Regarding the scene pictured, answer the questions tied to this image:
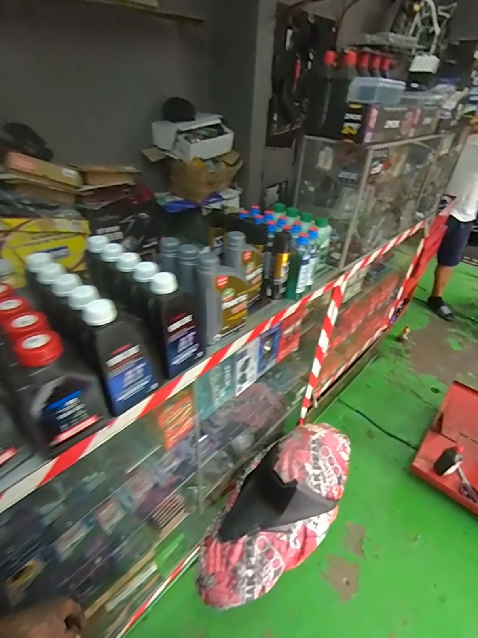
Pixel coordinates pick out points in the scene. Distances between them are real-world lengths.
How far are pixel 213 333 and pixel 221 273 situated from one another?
0.503 feet

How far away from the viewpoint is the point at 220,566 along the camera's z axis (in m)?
1.052

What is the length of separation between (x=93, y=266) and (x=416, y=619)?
5.211 feet

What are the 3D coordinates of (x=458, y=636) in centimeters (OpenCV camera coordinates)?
(75.1, 108.7, 110.8)

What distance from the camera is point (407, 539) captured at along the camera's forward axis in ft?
4.556

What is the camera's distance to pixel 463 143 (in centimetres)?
146.6

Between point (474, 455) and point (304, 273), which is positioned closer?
point (304, 273)

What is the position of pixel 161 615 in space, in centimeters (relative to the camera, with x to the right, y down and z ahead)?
(-27.2, 104.6, 114.2)

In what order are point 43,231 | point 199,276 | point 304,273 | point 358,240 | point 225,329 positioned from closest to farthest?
point 199,276
point 225,329
point 304,273
point 358,240
point 43,231

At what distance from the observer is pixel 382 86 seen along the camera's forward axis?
0.829m

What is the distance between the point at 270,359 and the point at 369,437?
1119 mm

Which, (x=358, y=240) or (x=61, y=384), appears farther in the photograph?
(x=358, y=240)

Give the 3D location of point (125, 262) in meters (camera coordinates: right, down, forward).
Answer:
(-0.227, -0.114, 0.652)

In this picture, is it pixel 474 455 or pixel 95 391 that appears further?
pixel 474 455

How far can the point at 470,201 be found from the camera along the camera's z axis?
7.552ft

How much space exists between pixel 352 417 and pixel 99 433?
1.646 m

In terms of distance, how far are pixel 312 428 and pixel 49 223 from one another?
1.501m

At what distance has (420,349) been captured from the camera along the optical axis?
7.931ft

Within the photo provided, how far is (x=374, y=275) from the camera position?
158.5 cm

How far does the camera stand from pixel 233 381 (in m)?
0.924

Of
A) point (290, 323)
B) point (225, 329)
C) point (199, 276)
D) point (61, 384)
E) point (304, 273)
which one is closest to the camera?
point (61, 384)

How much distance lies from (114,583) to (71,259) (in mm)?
1362

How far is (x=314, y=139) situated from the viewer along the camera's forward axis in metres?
1.015
